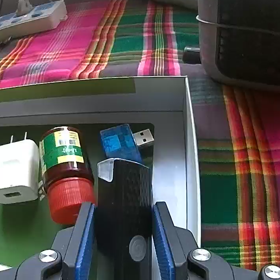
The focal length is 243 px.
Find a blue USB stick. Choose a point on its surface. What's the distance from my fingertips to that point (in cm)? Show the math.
Where the fingertips would meet: at (123, 215), depth ≈ 12.9 cm
Blue USB stick: at (120, 143), depth ≈ 15.6 cm
Forward = object depth - fingertip depth = 15.6 - 12.9 = 2.7 cm
Right of the fingertips ≈ -0.2 cm
Down from the fingertips ≈ -3.9 cm
Distance = √(forward² + right² + down²) = √(2.7² + (-0.2)² + (-3.9)²) = 4.7 cm
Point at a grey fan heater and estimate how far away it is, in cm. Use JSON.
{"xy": [266, 17], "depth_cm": 13.3}
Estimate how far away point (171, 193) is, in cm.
14.8
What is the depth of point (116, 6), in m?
0.357
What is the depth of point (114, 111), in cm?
19.0
